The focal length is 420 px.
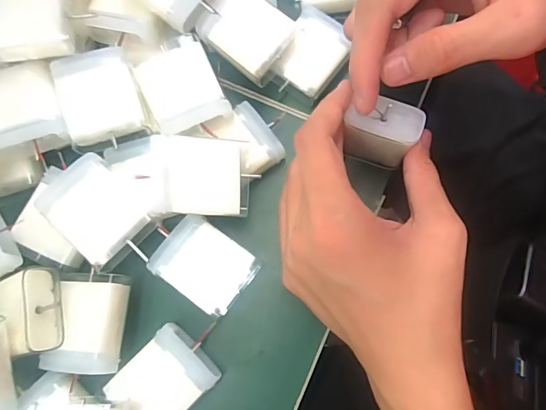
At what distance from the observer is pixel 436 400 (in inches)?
7.59

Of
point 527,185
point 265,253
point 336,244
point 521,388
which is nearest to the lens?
point 336,244

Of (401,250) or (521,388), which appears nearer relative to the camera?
(401,250)

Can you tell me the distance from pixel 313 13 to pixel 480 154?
22.9 cm

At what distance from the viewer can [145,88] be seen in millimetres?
249

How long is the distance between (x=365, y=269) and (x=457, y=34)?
0.11 m

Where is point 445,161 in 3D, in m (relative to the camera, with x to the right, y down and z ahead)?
(0.171, -0.043, 0.407)

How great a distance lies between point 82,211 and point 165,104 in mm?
72

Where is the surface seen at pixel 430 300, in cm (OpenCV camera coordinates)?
(7.4, 4.5, 19.1)

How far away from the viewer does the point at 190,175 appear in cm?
23.5

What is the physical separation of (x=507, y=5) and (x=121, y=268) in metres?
0.23

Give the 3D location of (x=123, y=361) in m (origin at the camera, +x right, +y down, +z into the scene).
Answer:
(-0.079, 0.083, 0.233)

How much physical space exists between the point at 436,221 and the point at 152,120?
0.16m

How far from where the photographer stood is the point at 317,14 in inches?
10.73

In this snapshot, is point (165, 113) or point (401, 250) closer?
point (401, 250)

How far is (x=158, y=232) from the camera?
249 millimetres

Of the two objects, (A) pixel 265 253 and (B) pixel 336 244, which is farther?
(A) pixel 265 253

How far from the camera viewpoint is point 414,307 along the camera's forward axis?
7.48 inches

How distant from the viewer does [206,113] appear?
0.792 feet

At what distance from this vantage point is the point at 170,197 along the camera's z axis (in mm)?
233

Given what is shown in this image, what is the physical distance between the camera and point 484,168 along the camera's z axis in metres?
0.40

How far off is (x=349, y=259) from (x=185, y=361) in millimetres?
106

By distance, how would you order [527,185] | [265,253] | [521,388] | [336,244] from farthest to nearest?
[527,185] → [521,388] → [265,253] → [336,244]
